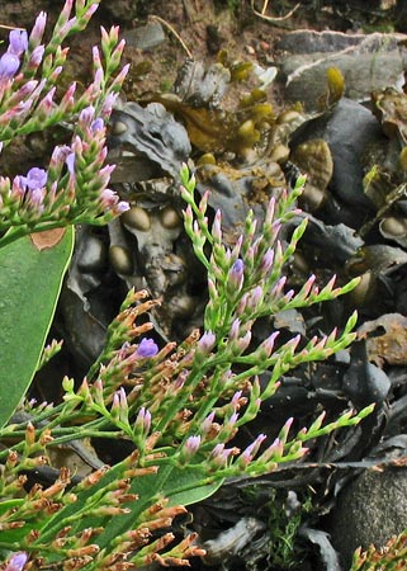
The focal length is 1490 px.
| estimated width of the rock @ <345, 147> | 4 cm |
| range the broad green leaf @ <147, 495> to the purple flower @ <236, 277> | 7 cm |
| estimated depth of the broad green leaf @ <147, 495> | 39 cm |
